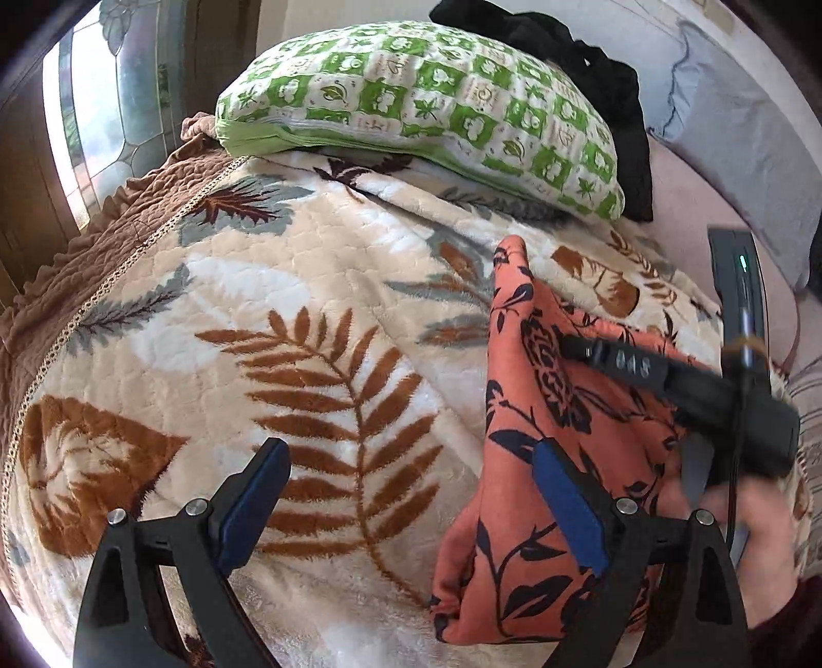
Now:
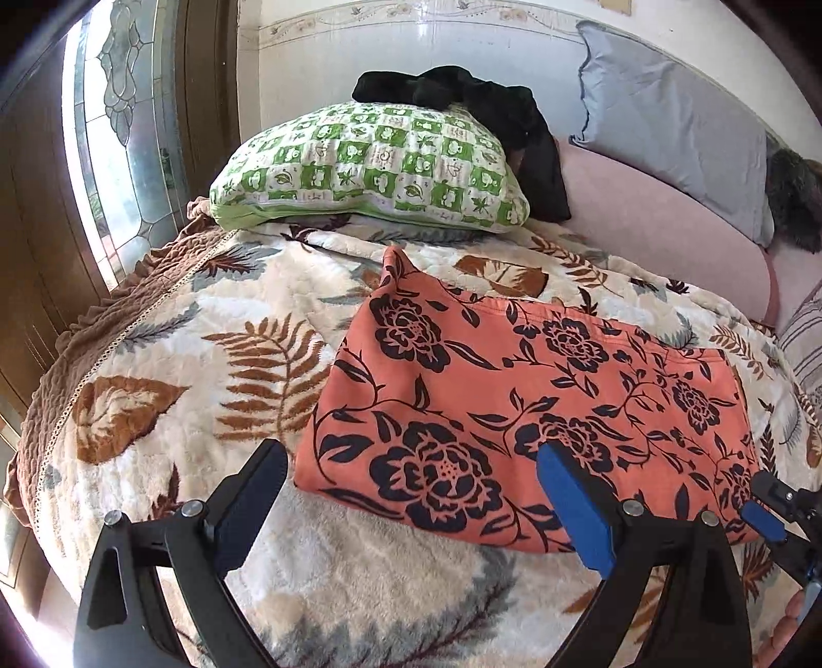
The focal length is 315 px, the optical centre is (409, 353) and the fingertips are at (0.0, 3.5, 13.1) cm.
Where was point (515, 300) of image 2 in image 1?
[623, 325]
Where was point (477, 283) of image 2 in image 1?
[587, 296]
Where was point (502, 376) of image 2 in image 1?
[631, 435]
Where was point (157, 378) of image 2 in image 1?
[129, 414]
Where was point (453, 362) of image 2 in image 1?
[594, 419]
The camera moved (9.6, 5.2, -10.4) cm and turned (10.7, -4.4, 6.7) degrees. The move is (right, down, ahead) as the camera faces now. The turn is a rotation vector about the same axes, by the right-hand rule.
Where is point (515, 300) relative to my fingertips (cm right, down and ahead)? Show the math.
Same point in image 1: (623, 325)
Lens distortion: too large to triangulate
Depth ~ 31.4 cm
Right of the camera ~ 11.0 cm
Down from the camera ~ -5.6 cm
From the fingertips = (right, down, depth) - fingertips = (11.0, -5.6, 31.4) - (0.0, 3.5, 13.1) = (11.0, -9.1, 18.3) cm
Would closing now pinch that exact spot? no
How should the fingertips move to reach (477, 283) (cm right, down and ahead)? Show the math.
Same point in image 1: (587, 296)
Lens distortion: too large to triangulate
Depth ~ 34.9 cm
Right of the camera ~ 7.8 cm
Down from the camera ~ -7.9 cm
From the fingertips = (right, down, depth) - fingertips = (7.8, -7.9, 34.9) - (0.0, 3.5, 13.1) = (7.8, -11.4, 21.8) cm
Would closing now pinch that exact spot? no
